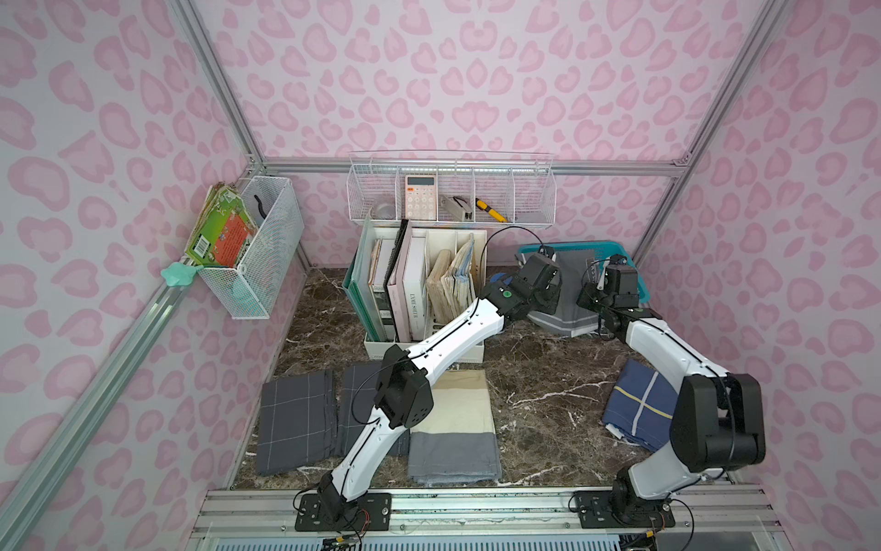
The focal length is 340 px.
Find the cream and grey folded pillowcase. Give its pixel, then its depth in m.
(457, 443), 0.830 m
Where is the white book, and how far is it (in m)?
(414, 280), 0.833 m
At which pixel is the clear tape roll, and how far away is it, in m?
(386, 212), 1.000 m
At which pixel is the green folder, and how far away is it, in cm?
(356, 286), 77.1 cm
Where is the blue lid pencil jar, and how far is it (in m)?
(509, 280), 0.684 m
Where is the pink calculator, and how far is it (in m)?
(421, 202), 0.966 m
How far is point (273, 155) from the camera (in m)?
0.960
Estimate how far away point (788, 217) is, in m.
0.711
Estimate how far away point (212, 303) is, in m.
0.790
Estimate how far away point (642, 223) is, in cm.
114.8
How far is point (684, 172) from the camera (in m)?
0.968
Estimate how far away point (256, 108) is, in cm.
86.5
